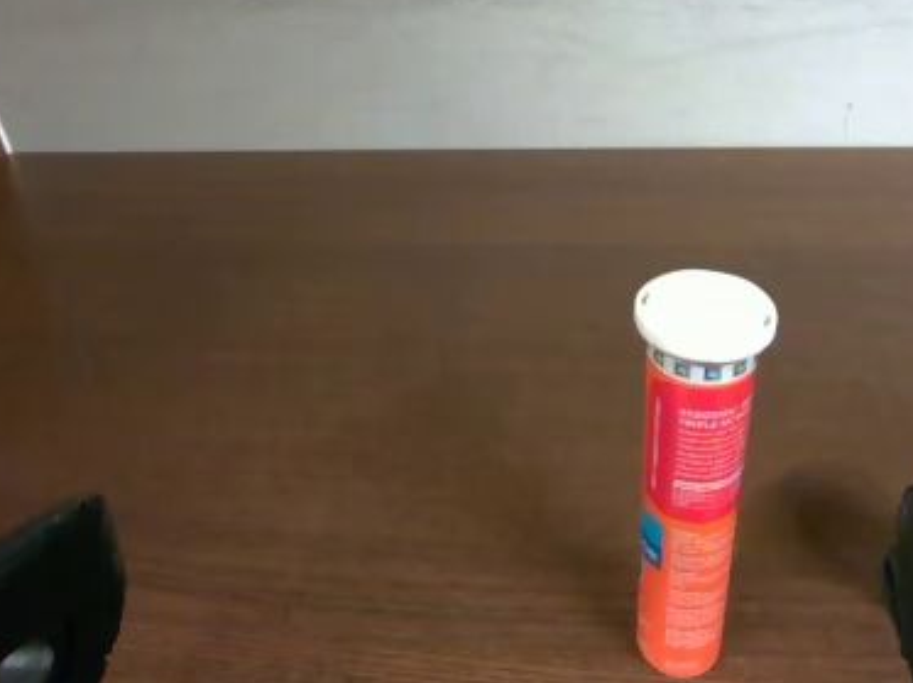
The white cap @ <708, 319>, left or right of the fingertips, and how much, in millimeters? Roughly 46 mm to the right.
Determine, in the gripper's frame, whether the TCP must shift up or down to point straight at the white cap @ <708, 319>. Move down.
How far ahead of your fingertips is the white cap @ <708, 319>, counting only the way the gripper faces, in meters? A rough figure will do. Approximately 0.09 m.
